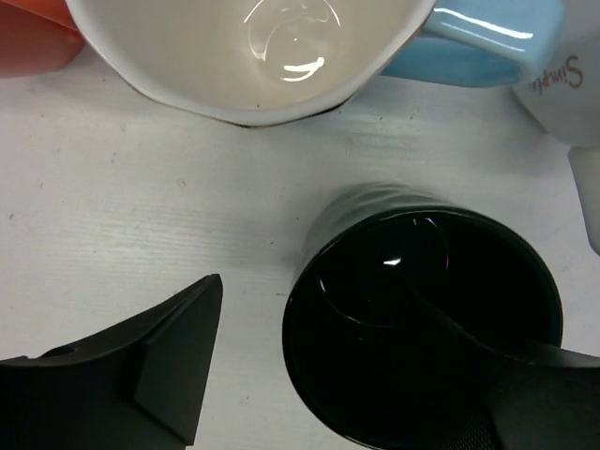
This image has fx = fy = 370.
Which would the camera see as farther away: the surface at 87,193 or the surface at 541,95?
=> the surface at 87,193
Which would the camera see as farther away: the surface at 235,382 or the surface at 473,152?
=> the surface at 235,382
Estimate the distance between the camera and the surface at 58,287. Report lengths in mm.
=> 213mm
So how far away from us is the surface at 8,251 in this picture (mm)?
=> 210mm
